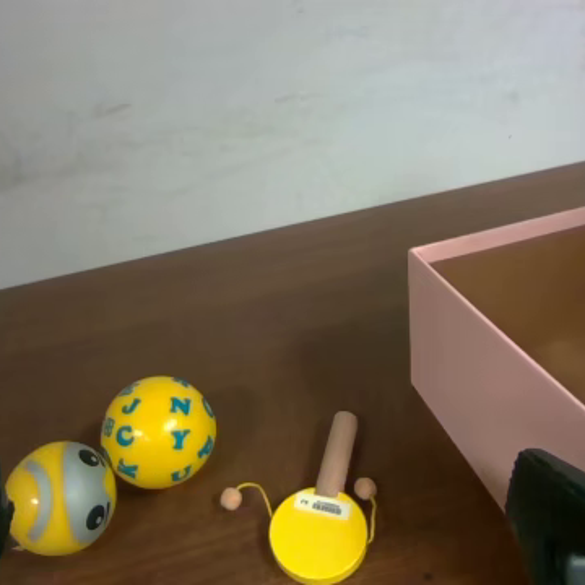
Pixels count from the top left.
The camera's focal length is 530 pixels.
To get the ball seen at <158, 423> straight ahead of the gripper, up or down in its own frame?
To aim directly at the ball seen at <158, 423>, the end effector must shift, in its own frame, down.
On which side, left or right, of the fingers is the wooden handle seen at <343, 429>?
Should be right.
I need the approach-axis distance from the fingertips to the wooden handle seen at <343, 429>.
Approx. 6.9 inches.
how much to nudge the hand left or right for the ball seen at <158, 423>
2.2 inches to the left, more or less.
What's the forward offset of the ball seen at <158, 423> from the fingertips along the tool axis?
6.0 inches forward.
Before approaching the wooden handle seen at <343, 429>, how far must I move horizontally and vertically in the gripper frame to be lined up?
Go 1.9 inches to the right and 5.4 inches down.
